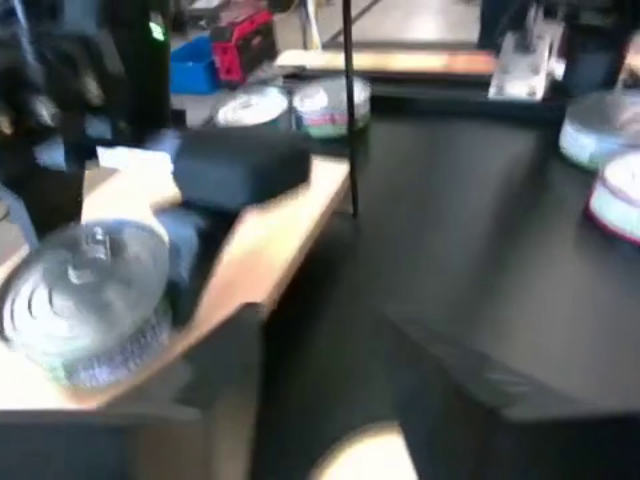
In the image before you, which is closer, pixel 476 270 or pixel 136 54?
pixel 136 54

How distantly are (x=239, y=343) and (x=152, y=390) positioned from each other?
21 millimetres

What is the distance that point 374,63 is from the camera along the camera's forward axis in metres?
0.604

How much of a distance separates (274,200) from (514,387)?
0.110 metres

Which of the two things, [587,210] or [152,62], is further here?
[587,210]

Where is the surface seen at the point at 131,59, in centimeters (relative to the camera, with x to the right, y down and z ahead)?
(-7.7, -7.4, 17.0)

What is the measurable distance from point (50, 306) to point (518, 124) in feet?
1.457

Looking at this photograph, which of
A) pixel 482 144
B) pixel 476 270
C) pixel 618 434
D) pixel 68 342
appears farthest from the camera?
pixel 482 144

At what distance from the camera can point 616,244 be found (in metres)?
0.319

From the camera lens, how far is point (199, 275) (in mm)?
199

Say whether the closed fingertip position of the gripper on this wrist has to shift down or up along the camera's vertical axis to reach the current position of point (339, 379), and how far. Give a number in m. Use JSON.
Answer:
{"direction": "down", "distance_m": 0.063}

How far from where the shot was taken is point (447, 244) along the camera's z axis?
0.335 meters

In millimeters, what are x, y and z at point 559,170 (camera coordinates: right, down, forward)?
(205, -60, 391)

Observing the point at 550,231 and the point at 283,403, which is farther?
the point at 550,231

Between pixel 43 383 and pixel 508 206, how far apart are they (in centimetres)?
34.8

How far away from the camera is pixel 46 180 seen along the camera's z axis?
209 mm

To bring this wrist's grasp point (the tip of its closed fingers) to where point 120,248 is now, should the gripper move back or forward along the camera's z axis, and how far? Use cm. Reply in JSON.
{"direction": "forward", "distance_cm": 8.5}

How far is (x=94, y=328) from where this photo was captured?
172mm

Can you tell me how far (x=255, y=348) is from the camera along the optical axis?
3.23 inches

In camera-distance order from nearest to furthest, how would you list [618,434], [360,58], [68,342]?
[618,434], [68,342], [360,58]

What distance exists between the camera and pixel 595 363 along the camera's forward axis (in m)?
0.254

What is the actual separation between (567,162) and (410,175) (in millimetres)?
135

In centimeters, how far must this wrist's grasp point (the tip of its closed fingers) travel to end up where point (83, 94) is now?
12.7

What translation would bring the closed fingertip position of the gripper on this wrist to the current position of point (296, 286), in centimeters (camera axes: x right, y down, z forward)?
(-1.8, 1.4, 20.8)

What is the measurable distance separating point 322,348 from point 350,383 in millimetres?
30

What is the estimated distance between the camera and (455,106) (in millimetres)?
489

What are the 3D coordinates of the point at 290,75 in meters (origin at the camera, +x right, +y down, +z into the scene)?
(-0.042, -0.224, 0.587)
